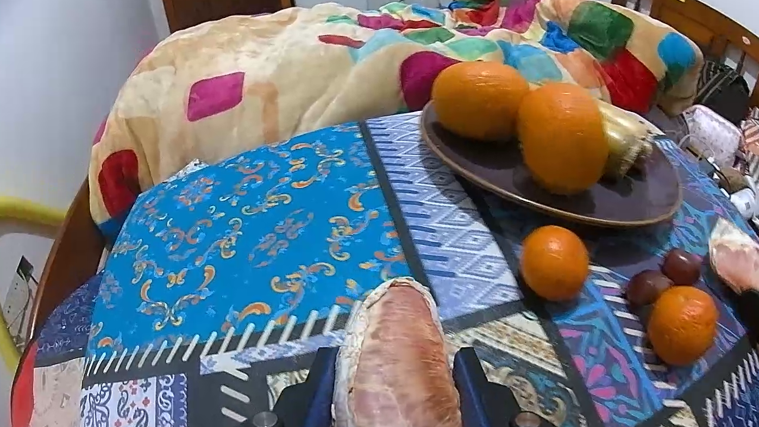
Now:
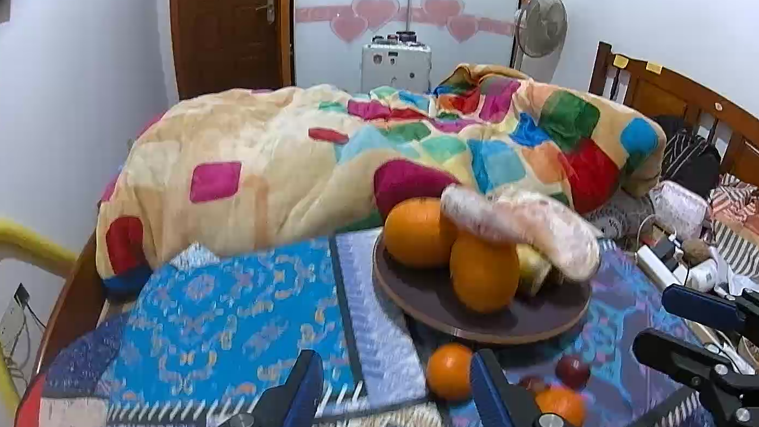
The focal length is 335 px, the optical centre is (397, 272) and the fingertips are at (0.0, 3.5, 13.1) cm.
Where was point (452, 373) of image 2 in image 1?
[561, 260]
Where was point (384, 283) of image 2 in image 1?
[442, 155]
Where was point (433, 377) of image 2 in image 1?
[532, 270]
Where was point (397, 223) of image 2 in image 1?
[448, 86]
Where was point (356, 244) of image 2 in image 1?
[393, 125]
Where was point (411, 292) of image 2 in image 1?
[476, 168]
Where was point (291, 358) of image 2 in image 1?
[319, 261]
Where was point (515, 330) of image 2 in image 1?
[613, 215]
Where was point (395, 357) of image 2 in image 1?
[468, 249]
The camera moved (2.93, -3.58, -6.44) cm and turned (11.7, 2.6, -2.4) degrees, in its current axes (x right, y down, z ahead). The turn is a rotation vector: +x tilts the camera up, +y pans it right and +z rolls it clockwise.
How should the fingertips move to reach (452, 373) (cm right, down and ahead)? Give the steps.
Match in image 1: (561, 260)
Lens distortion: too large to triangulate
Estimated depth: about 19.2 cm
Right of the camera: about 3.3 cm
Down from the camera: about 6.0 cm
Offset = (right, down, depth) - fingertips = (3.3, 6.0, 19.2) - (0.0, 3.5, 13.1) = (3.3, 2.5, 6.1) cm
Would closing now pinch that exact spot? no
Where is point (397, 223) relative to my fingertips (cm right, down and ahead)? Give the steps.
Match in image 1: (448, 86)
Lens distortion: too large to triangulate
Estimated depth: about 26.3 cm
Right of the camera = (x - centre x) * depth / focal length = (397 - 397) * 26.3 / 335 = 0.0 cm
Down from the camera = (y - centre y) * depth / focal length = (223 - 272) * 26.3 / 335 = -3.8 cm
Offset = (right, down, depth) - fingertips = (0.0, -3.8, 26.3) - (0.0, 3.5, 13.1) = (0.0, -7.3, 13.2) cm
Would closing now pinch that exact spot? no
